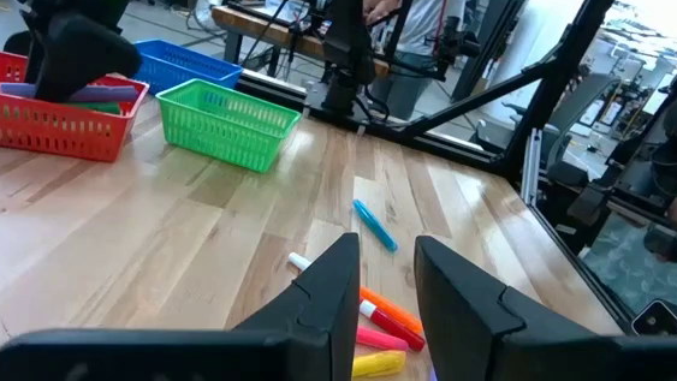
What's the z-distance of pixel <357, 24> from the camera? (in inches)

25.2

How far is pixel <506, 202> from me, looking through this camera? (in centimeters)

65.4

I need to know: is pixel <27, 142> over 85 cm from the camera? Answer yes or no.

no

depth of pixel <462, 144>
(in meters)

0.784

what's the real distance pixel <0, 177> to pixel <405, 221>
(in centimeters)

40.0

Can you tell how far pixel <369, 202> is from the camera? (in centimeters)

50.2

